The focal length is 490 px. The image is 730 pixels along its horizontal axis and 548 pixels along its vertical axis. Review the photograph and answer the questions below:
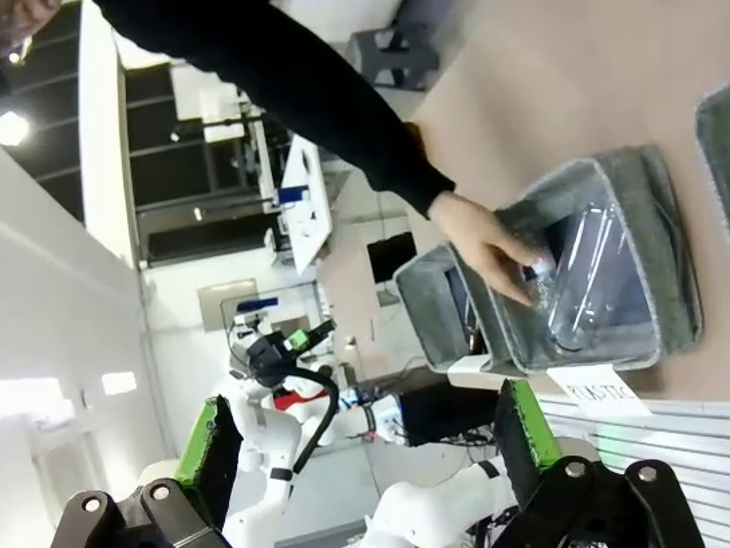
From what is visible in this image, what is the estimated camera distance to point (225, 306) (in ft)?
16.114

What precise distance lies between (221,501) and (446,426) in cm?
174.8

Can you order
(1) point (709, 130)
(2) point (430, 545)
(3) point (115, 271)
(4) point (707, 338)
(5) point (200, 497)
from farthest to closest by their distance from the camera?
1. (3) point (115, 271)
2. (2) point (430, 545)
3. (4) point (707, 338)
4. (1) point (709, 130)
5. (5) point (200, 497)

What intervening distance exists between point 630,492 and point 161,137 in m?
5.372

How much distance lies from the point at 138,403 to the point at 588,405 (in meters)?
4.261

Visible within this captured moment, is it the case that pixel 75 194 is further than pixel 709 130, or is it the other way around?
pixel 75 194

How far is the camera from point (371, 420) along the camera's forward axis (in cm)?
198.9

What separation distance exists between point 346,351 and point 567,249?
1894mm

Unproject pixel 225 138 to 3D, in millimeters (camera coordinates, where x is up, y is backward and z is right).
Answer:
(1430, -4855, -1461)

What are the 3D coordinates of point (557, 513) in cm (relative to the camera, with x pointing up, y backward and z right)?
(-4.6, -8.1, 3.7)

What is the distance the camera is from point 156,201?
4.812m

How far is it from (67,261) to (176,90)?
7.951ft

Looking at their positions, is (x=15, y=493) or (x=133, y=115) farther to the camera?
(x=133, y=115)

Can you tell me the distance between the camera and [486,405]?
1.783 m

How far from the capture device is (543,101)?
59.7 cm

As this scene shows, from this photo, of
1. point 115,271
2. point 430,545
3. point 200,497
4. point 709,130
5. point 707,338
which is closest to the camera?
point 200,497

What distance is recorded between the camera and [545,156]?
621 millimetres

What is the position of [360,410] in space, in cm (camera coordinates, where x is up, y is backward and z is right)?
(-58.0, -201.2, -1.6)

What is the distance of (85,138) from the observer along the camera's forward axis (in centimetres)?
429.6

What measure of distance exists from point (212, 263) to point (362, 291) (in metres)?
3.288

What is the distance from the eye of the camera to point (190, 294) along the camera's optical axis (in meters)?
4.864

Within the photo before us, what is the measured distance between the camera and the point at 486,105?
0.721 meters
